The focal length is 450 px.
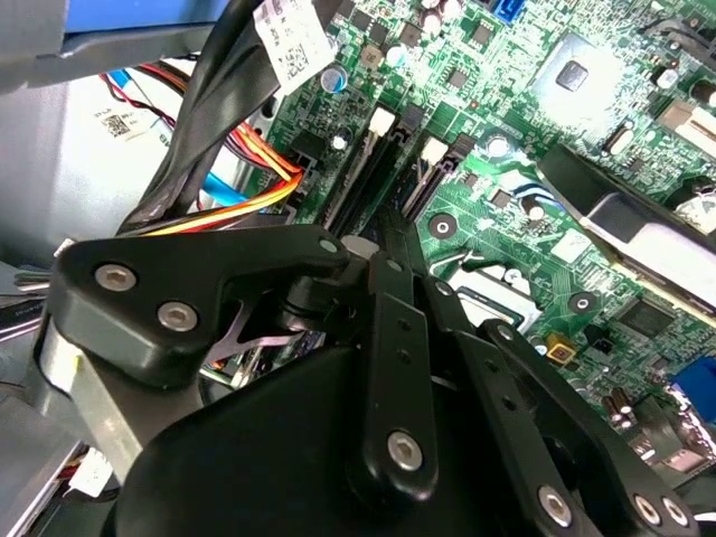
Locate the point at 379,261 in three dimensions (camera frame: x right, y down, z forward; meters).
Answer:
(0.006, -0.001, 0.123)

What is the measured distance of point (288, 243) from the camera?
11.1 centimetres

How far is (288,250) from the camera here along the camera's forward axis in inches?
4.25

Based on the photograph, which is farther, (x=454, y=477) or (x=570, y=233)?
(x=570, y=233)

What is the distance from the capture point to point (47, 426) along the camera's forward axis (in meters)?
0.168

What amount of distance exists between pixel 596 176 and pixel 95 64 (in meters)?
0.116

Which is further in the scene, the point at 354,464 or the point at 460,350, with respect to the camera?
the point at 460,350

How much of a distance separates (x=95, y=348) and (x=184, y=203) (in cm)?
7.7

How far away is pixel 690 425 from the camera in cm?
21.7

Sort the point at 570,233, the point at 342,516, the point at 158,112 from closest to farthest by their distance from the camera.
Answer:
the point at 342,516 < the point at 158,112 < the point at 570,233

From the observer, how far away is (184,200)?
0.140 meters

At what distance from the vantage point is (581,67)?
0.498 feet

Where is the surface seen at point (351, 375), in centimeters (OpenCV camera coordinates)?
(-0.1, 2.1, 8.4)

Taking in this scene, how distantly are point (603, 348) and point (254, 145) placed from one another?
179mm

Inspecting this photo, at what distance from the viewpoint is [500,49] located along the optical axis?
0.152 m

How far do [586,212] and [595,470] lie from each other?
0.196ft

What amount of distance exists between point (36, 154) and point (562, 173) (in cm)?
22.5

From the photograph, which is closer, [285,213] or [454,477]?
[454,477]

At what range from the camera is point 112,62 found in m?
0.084

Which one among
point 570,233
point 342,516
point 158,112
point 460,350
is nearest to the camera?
point 342,516

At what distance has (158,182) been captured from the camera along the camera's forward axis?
0.410 feet

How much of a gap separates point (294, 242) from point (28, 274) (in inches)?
4.06

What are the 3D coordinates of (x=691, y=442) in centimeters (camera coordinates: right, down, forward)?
(15.6, 8.3, 20.4)
